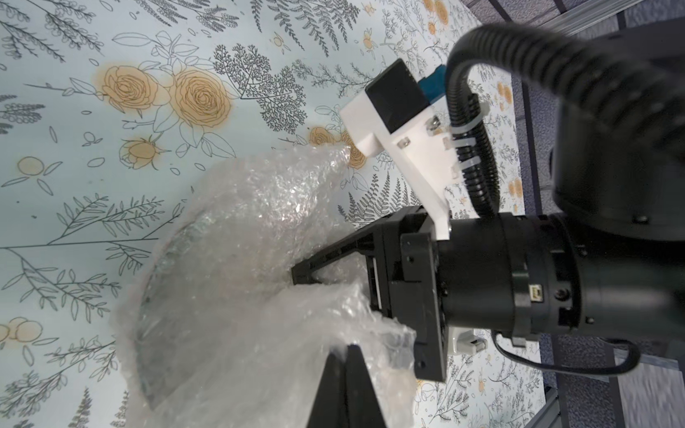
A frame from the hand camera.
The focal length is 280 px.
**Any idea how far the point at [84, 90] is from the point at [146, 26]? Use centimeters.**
5.7 cm

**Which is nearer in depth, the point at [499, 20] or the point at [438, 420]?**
the point at [438, 420]

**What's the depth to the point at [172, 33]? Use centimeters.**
18.7 cm

